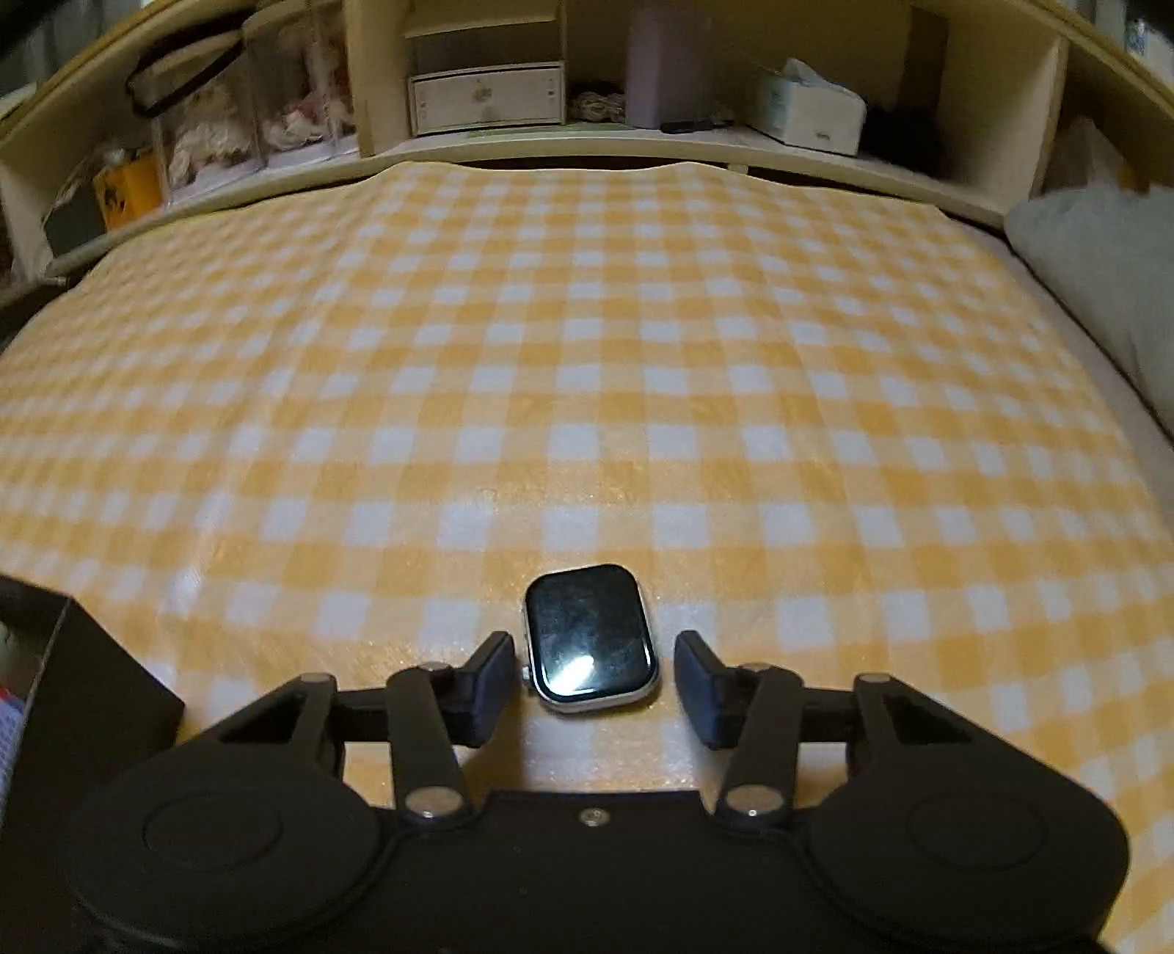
the strapless black-screened silver watch case seen at [590, 636] width: 4 centimetres
measured distance the strapless black-screened silver watch case seen at [590, 636] to the yellow-checked cloth seen at [587, 382]: 12 centimetres
